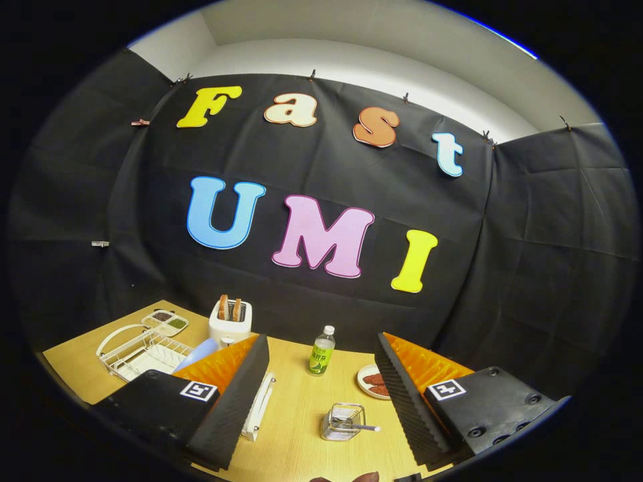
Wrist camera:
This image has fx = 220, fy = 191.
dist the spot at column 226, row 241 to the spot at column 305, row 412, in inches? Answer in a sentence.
A string stretched from the spot at column 226, row 241 to the spot at column 305, row 412 would measure 28.5 in.

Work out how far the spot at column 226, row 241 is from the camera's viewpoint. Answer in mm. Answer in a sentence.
The range from the camera to the spot at column 226, row 241 is 807 mm.

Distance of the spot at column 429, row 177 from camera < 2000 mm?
yes

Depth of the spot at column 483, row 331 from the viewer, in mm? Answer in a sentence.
Along the camera's viewing axis, the spot at column 483, row 331 is 745 mm out.

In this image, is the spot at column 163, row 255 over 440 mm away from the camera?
yes

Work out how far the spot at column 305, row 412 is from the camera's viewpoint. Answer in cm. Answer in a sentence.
The range from the camera to the spot at column 305, row 412 is 37.1 cm.

